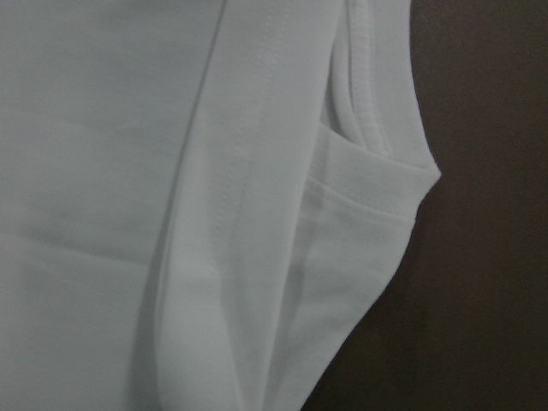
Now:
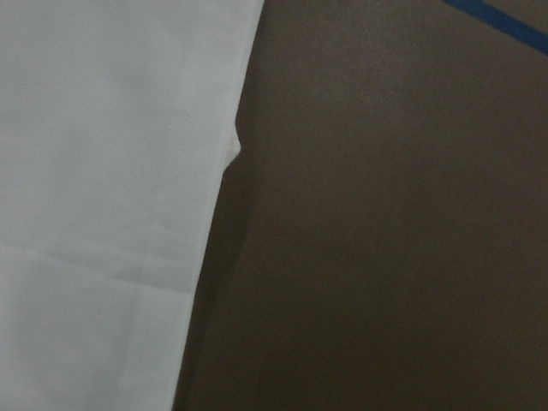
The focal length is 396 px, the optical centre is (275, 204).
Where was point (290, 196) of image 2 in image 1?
[484, 220]
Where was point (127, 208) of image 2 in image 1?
[334, 239]
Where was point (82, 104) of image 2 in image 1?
[286, 132]
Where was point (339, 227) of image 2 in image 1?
[532, 250]
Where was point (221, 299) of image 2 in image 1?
[426, 330]
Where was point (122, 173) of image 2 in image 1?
[327, 202]
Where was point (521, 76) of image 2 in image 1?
out of view
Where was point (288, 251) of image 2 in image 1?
[486, 277]
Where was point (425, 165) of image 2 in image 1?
out of view
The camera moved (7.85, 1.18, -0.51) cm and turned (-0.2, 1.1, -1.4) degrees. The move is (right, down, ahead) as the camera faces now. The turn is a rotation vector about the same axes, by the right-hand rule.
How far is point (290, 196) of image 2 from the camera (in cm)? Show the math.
In image 1: (484, 220)
Lens distortion: small
Without the rotation = (484, 220) rotated by (0.2, -1.1, 1.4) degrees = (474, 223)
Parallax in x = 474 - 290 = 184 px
Pixels from centre = 474 - 275 = 199 px
Depth = (focal length * move right - pixels from centre * move ahead) / parallax = (396 * 7.85 - 199 * (-0.51)) / 184 = (3108.6 - (-101.49)) / 184 = 3210.09 / 184 = 17.4 cm
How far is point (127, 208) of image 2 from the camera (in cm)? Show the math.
In image 1: (334, 239)
Lens distortion: small
Without the rotation = (334, 239) rotated by (0.2, -1.1, 1.4) degrees = (325, 239)
Parallax in x = 325 - 127 = 198 px
Pixels from centre = 325 - 275 = 50 px
Depth = (focal length * move right - pixels from centre * move ahead) / parallax = (396 * 7.85 - 50 * (-0.51)) / 198 = (3108.6 - (-25.5)) / 198 = 3134.1 / 198 = 15.8 cm
